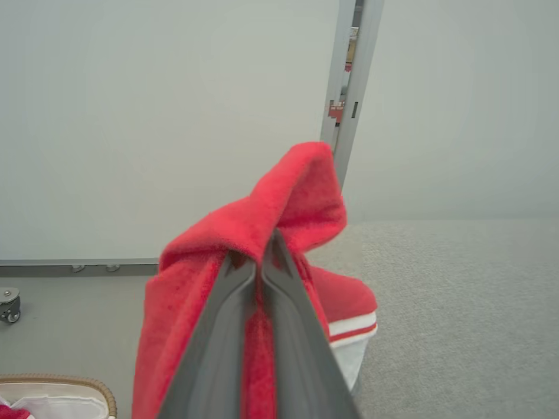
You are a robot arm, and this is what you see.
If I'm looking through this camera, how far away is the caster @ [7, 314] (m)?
around 0.594m
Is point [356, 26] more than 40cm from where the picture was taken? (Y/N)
Y
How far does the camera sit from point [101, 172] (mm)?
around 626mm
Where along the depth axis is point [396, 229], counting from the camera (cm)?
around 47.1cm
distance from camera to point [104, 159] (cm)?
around 61.4cm
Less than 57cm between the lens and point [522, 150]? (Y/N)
N
